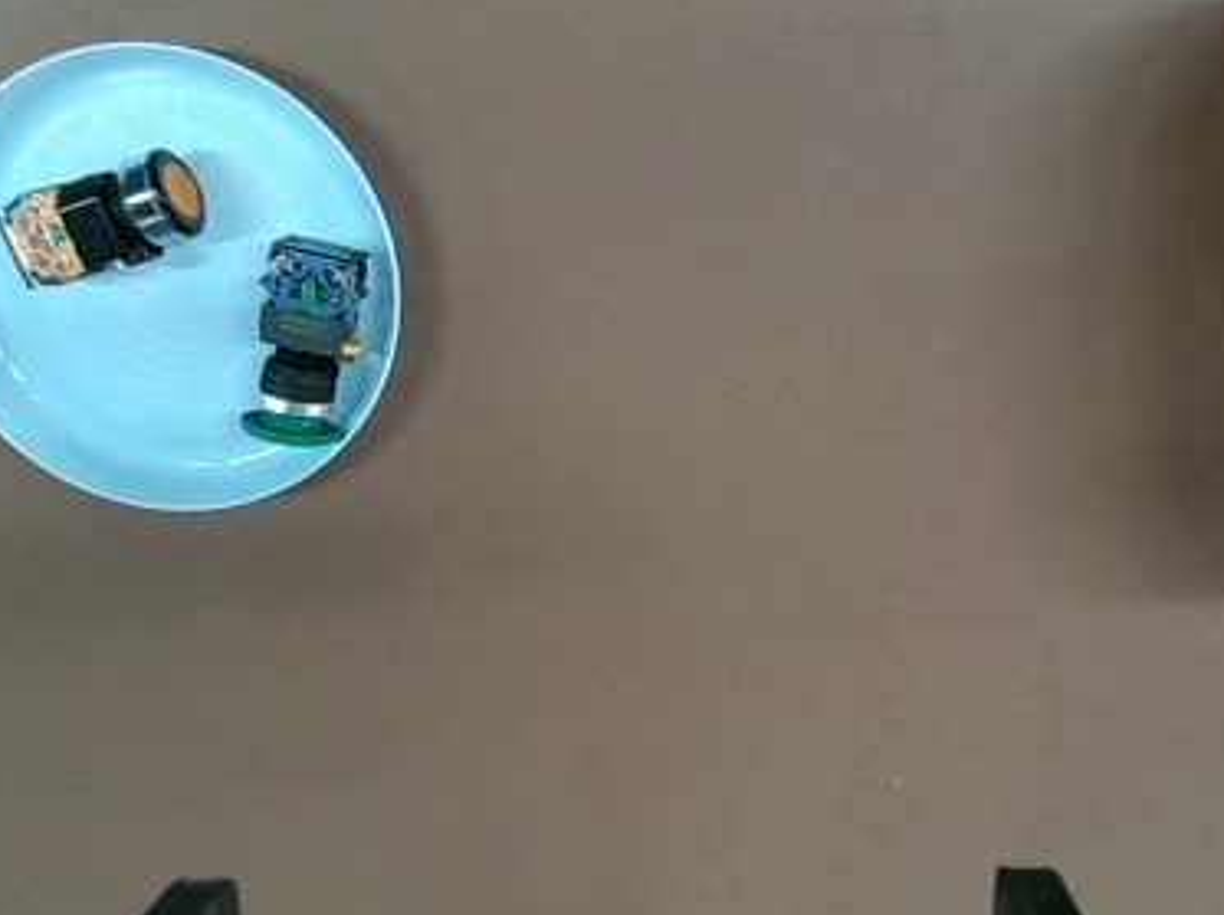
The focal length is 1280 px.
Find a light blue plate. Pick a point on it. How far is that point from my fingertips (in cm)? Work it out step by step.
Where the fingertips would meet: at (625, 898), depth ≈ 16.4 cm
Light blue plate: at (116, 378), depth ≈ 52.0 cm
Ahead = object depth − fingertip depth = 52.0 − 16.4 = 35.6 cm
Right of the fingertips ≈ -23.1 cm
Down from the fingertips ≈ -7.8 cm
Straight-line distance = √(ahead² + right² + down²) = √(35.6² + (-23.1)² + (-7.8)²) = 43.1 cm
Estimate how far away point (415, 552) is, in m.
0.545
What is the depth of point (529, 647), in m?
0.558
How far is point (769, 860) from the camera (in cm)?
59.0
